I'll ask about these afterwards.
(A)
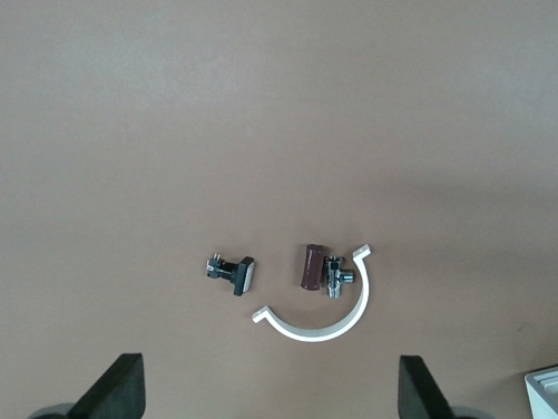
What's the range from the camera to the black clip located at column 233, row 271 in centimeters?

61.8

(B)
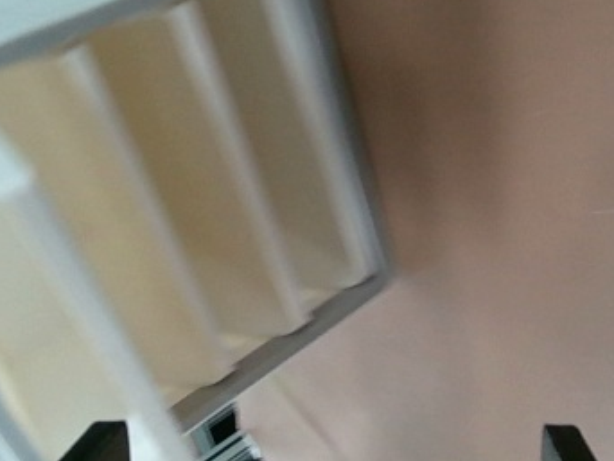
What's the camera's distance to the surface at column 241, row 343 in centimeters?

52.9

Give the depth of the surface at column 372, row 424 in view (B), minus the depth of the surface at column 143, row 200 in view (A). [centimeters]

18.3

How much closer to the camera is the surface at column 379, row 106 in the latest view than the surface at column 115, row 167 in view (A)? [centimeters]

16.2

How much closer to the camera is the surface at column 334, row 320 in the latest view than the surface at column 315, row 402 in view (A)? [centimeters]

12.9

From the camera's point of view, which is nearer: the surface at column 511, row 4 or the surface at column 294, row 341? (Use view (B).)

surface at column 511, row 4

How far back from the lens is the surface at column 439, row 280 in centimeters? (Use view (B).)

50.6

